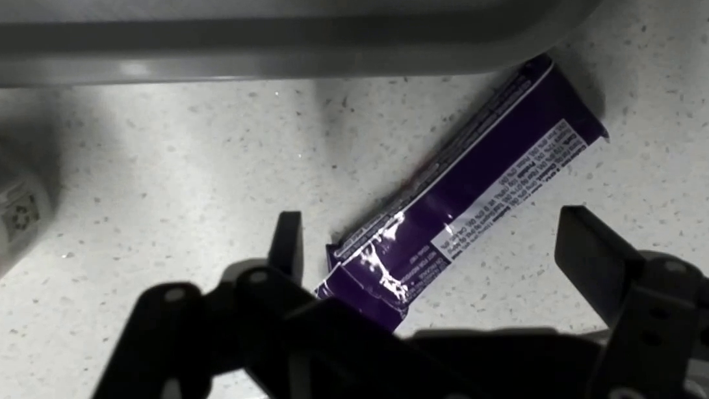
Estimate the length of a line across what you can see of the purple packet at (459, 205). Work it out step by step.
Actual size ≈ 3.5 cm
Endpoints: (424, 167), (483, 232)
Size in pixels = sqrt((483 - 424)^2 + (232 - 167)^2) = 88 px
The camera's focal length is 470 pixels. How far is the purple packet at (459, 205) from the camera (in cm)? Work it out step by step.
Distance from the camera = focal length * actual size / size in pixels = 470 * 3.5 / 88 = 18.7 cm
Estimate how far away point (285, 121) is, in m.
0.194
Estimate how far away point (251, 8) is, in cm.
17.4
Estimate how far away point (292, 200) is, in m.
0.207
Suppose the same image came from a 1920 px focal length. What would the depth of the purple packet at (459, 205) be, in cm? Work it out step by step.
Distance from the camera = focal length * actual size / size in pixels = 1920 * 3.5 / 88 = 76.4 cm
